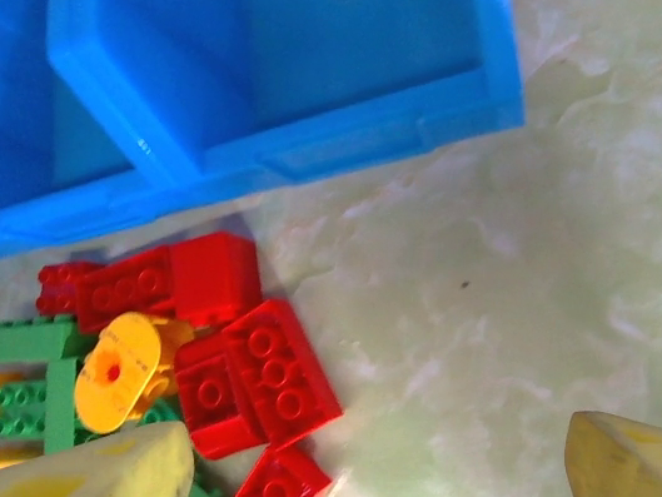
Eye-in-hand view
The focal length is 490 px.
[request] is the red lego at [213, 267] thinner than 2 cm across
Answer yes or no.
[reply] no
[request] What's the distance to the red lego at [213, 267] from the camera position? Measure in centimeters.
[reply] 23.7
